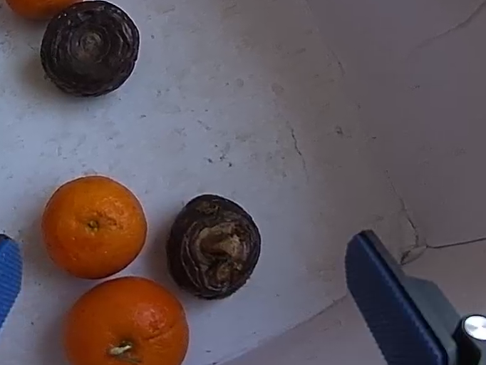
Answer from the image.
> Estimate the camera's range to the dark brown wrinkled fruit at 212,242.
15.8 centimeters
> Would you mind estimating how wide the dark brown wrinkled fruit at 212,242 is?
3.5 centimeters
